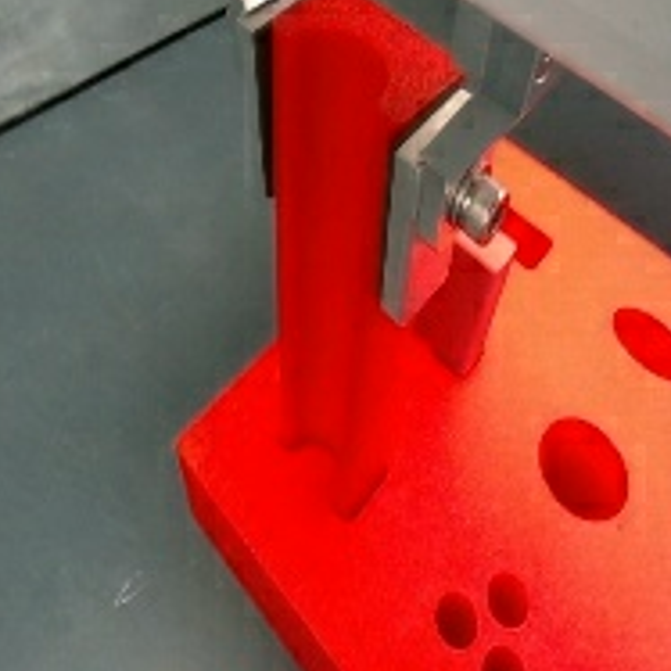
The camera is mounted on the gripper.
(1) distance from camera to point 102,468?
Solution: 10.7 inches
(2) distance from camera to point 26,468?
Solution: 10.6 inches
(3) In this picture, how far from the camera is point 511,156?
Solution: 12.9 inches
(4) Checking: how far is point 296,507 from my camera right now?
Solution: 8.5 inches
